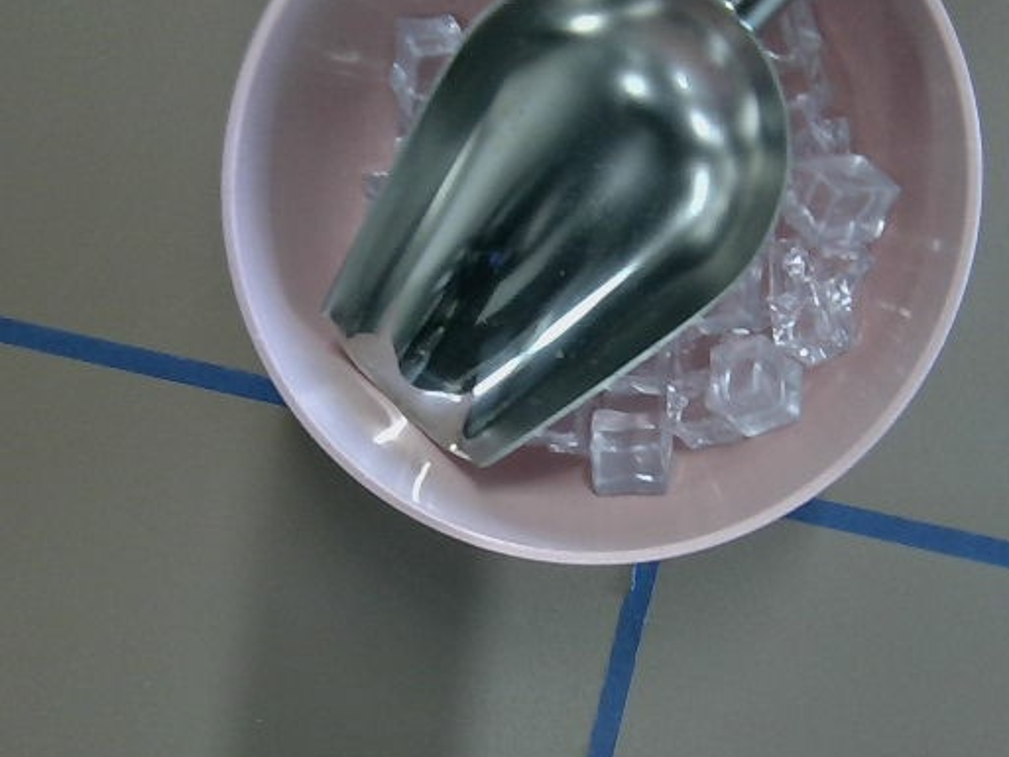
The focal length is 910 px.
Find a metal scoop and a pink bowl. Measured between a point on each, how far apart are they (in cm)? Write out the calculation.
Metal scoop: pixel (585, 185), depth ~ 24.9 cm
Pink bowl: pixel (309, 116), depth ~ 27.3 cm
Offset in the image plane ~ 8.6 cm
Depth offset = 27.3 - 24.9 = 2.4 cm
Distance = sqrt(offset in the image plane**2 + depth offset**2) = sqrt(8.6**2 + 2.4**2) = 8.9 cm
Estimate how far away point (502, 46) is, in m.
0.239
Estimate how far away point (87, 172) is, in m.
0.347
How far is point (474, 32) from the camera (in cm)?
24.0
